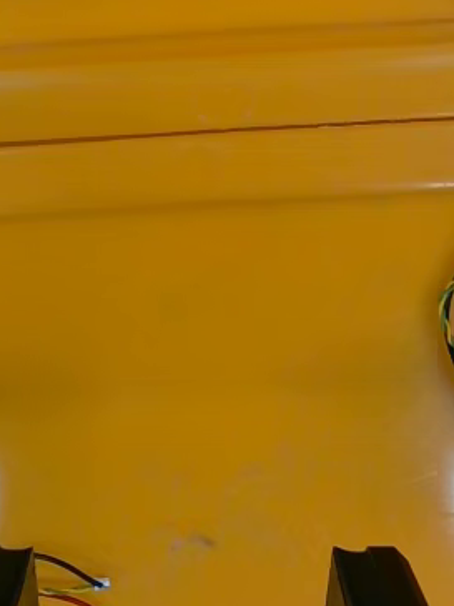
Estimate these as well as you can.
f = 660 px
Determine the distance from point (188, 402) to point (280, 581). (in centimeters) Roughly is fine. 9 centimeters
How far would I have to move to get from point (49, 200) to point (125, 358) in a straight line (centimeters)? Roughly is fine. 10 centimeters
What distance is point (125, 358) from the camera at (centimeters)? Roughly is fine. 22 centimeters
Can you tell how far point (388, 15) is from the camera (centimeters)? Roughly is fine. 19 centimeters
